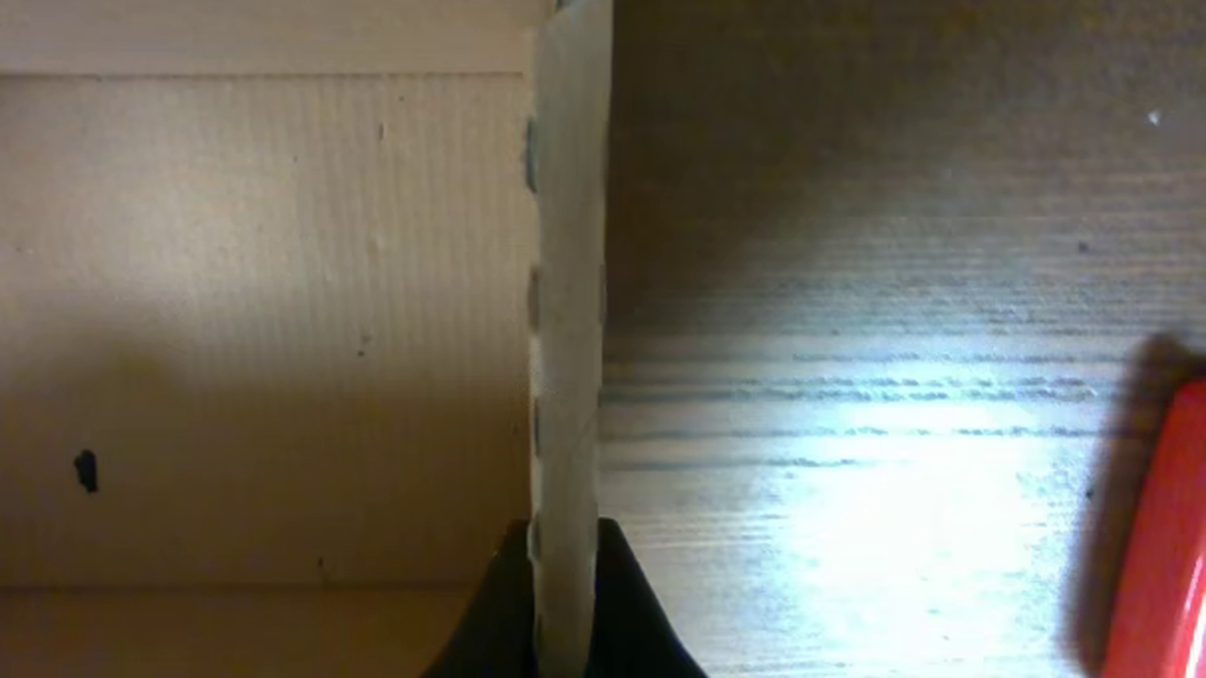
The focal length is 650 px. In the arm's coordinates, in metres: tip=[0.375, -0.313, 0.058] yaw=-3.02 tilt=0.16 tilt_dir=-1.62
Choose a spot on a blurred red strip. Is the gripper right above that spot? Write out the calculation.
Blurred red strip: at (1171, 541)
Where the gripper would land: (561, 380)
Gap right in the picture: about 0.154 m
Gap up in the picture: about -0.039 m
Picture right, in the arm's axes = (cos(yaw), sin(yaw)) = (cos(-3.02), sin(-3.02)) = (-0.993, -0.121)
Picture up, in the arm's axes = (-sin(yaw), cos(yaw)) = (0.121, -0.993)
Move = gap right * picture right + gap up * picture up = 0.154 * (-0.993, -0.121) + (-0.039) * (0.121, -0.993) = (-0.158, 0.020) m
Goal = tip + move = (0.375, -0.313) + (-0.158, 0.020) = (0.217, -0.293) m
Length of the move = sqrt((-0.158)^2 + 0.020^2) = 0.159 m
Lined up (within 0.02 m)? 0.159 >= 0.02, so no
